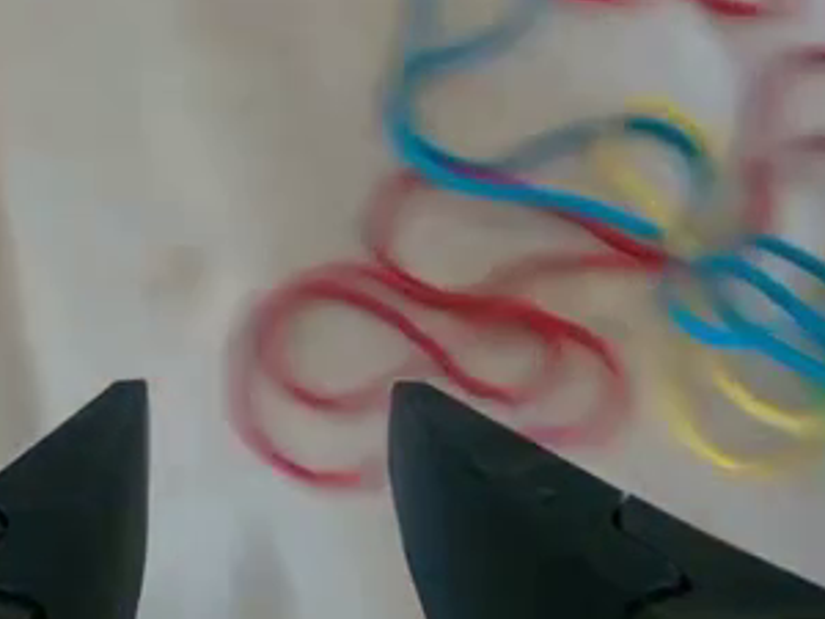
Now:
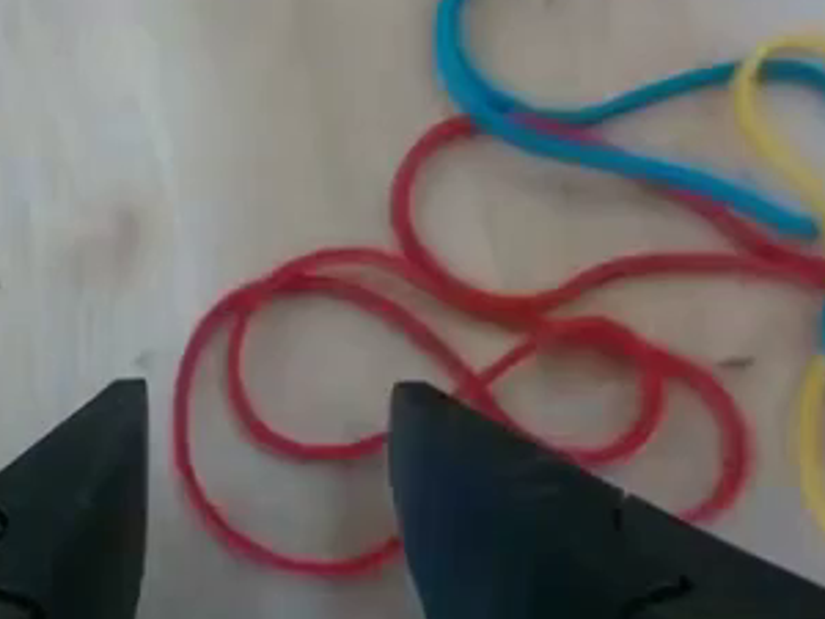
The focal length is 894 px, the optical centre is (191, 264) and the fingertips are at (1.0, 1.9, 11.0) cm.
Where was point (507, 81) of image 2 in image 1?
[439, 141]
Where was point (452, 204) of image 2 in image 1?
[407, 229]
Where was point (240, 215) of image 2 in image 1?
[261, 247]
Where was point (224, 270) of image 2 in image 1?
[254, 286]
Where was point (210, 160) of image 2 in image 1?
[237, 211]
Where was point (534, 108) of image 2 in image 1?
[460, 159]
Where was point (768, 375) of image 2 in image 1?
[631, 332]
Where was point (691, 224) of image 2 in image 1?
[574, 233]
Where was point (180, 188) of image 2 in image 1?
[218, 231]
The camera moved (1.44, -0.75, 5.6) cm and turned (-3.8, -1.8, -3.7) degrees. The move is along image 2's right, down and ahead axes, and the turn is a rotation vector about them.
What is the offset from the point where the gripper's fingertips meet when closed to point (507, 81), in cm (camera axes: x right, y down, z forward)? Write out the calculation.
Same point in image 1: (439, 141)
Lens distortion: small
Corrected for the turn = (439, 141) rotated by (3.8, 1.8, 3.7) degrees = (482, 96)
Parallax in x = 482 − 507 = -25 px
Pixels from centre = 482 − 191 = 291 px
Depth = (focal length × move right − pixels from centre × move ahead) / parallax = (894 × 1.44 − 291 × 5.6) / (-25) = (1287.36 − 1629.6) / (-25) = -342.24 / (-25) = 13.7 cm
Right of the camera = (x − centre x) × depth / focal length = (507 − 191) × 13.7 / 894 = 4.8 cm
Down from the camera = (y − centre y) × depth / focal length = (81 − 264) × 13.7 / 894 = -2.8 cm
Offset = (right, down, depth) − fingertips = (4.8, -2.8, 13.7) − (1.0, 1.9, 11.0) = (3.8, -4.7, 2.7) cm
Between the fingers? no
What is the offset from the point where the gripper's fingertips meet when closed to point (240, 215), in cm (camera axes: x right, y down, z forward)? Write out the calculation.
Same point in image 1: (261, 247)
Lens distortion: small
Corrected for the turn = (261, 247) rotated by (3.8, 1.8, 3.7) degrees = (292, 193)
Parallax in x = 292 − 240 = 52 px
Pixels from centre = 292 − 191 = 101 px
Depth = (focal length × move right − pixels from centre × move ahead) / parallax = (894 × 1.44 − 101 × 5.6) / 52 = (1287.36 − 565.6) / 52 = 721.76 / 52 = 13.9 cm
Right of the camera = (x − centre x) × depth / focal length = (240 − 191) × 13.9 / 894 = 0.8 cm
Down from the camera = (y − centre y) × depth / focal length = (215 − 264) × 13.9 / 894 = -0.8 cm
Offset = (right, down, depth) − fingertips = (0.8, -0.8, 13.9) − (1.0, 1.9, 11.0) = (-0.2, -2.7, 2.9) cm
Between the fingers? no
